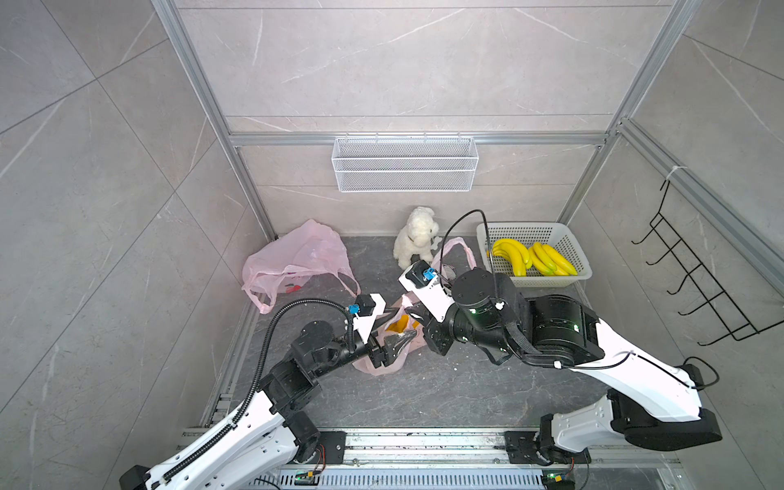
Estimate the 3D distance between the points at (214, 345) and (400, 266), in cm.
64.5
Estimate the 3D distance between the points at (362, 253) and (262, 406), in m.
0.745
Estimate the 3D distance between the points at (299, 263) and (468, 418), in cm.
72.0
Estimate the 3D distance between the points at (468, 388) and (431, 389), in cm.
10.6
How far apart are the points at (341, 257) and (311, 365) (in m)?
0.607
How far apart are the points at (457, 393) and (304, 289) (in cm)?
61.9
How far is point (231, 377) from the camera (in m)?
0.888
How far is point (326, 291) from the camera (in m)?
1.054
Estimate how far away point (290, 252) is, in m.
1.068
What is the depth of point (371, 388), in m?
0.850
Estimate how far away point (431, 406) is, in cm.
81.9
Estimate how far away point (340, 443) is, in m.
0.754
